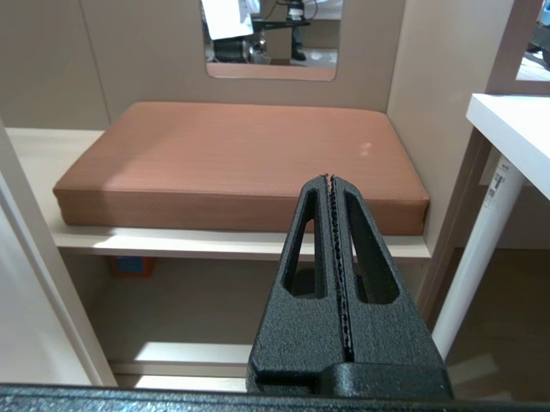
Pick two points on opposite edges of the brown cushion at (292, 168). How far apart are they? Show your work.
Physical size ≈ 67.1 cm
Opposite edges: (75, 162), (416, 172)
Size in pixels = √((416 − 75)² + (172 − 162)²) = 341 px
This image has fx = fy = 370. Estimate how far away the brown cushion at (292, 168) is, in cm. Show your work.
Distance = focal length × physical size ÷ size in pixels = 370 × 67.1 ÷ 341 = 72.8 cm
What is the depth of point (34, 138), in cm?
102.1
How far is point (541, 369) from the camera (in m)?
0.955
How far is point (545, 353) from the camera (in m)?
0.990
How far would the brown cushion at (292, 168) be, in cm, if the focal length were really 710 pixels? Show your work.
Distance = focal length × physical size ÷ size in pixels = 710 × 67.1 ÷ 341 = 139.7 cm
